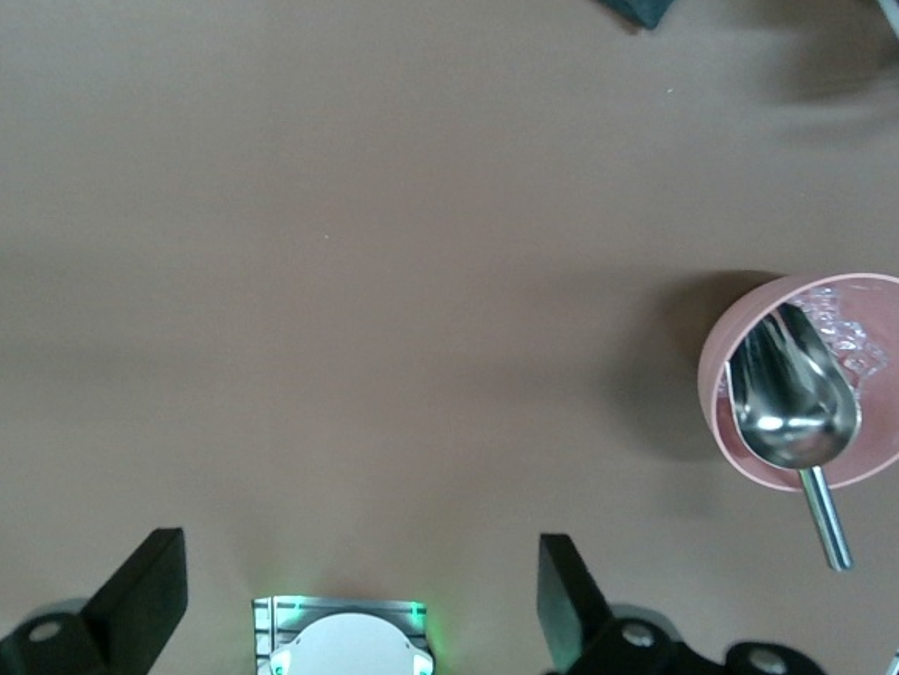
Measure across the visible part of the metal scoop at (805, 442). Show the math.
Real size ≈ 8.3 cm
Edge pixels: (773, 465), (857, 407)
Apparent size = √((857 − 773)² + (465 − 407)²) = 102 px
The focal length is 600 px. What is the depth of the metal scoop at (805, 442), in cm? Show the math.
Distance from the camera = focal length × real size ÷ apparent size = 600 × 8.3 ÷ 102 = 48.8 cm
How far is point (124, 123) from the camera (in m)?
0.494
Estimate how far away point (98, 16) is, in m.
0.466
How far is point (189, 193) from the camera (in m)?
0.514
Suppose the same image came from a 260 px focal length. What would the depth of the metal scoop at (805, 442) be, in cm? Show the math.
Distance from the camera = focal length × real size ÷ apparent size = 260 × 8.3 ÷ 102 = 21.2 cm
